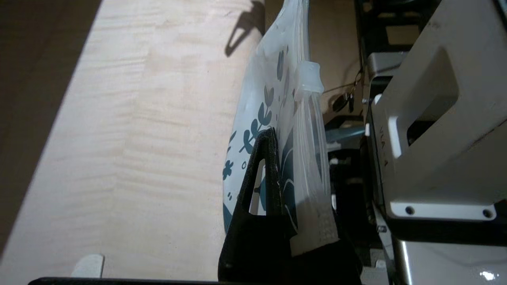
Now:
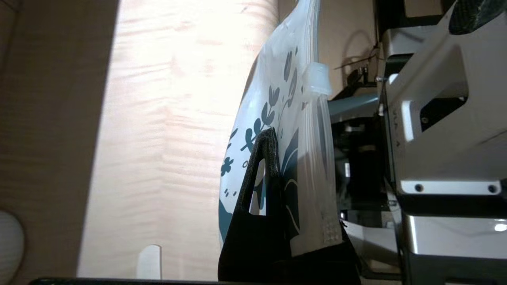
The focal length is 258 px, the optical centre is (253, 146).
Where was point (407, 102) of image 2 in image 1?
[394, 117]
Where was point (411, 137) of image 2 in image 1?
[399, 153]
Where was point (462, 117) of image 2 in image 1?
[453, 118]
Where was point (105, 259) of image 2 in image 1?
[30, 271]
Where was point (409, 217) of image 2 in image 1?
[401, 242]
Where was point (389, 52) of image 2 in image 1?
[374, 74]
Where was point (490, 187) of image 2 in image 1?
[485, 212]
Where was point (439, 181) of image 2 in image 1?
[431, 204]
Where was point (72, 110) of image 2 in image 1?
[29, 99]
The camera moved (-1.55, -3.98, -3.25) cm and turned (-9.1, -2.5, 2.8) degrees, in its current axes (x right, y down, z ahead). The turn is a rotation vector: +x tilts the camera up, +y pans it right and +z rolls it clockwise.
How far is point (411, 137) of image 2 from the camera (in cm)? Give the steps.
Match in image 1: (399, 153)
Lens distortion: small
Corrected for the turn = (399, 153) rotated by (9.1, 2.5, -2.8) degrees = (415, 104)
Parallax in y = 104 - 137 = -33 px
Pixels from centre = 104 - 146 = -42 px
Depth = (focal length · move down - pixels from centre · move ahead) / parallax = (258 · (-3.98) - (-42) · (-3.25)) / (-33) = (-1026.84 - 136.5) / (-33) = -1163.34 / (-33) = 35.3 cm
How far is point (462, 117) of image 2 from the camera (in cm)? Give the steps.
Match in image 1: (453, 118)
Lens distortion: small
Corrected for the turn = (453, 118) rotated by (9.1, 2.5, -2.8) degrees = (476, 63)
Parallax in y = 63 - 117 = -54 px
Pixels from centre = 63 - 146 = -83 px
Depth = (focal length · move down - pixels from centre · move ahead) / parallax = (258 · (-3.98) - (-83) · (-3.25)) / (-54) = (-1026.84 - 269.75) / (-54) = -1296.59 / (-54) = 24.0 cm
